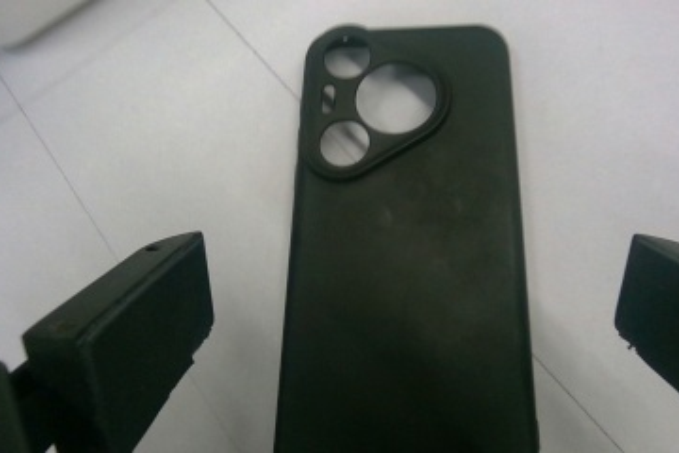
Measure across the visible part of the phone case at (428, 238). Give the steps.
Physical span ≈ 7.6 cm
Edge pixels: (291, 238), (521, 238)
Span in the image = 521 - 291 = 230 px
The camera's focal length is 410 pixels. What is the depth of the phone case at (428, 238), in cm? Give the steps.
Depth = focal length * physical span / span in the image = 410 * 7.6 / 230 = 13.5 cm
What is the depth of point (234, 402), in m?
0.135
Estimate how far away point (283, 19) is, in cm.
17.5
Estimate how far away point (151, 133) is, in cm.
16.6
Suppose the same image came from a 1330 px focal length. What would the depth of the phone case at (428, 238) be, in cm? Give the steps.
Depth = focal length * physical span / span in the image = 1330 * 7.6 / 230 = 43.9 cm
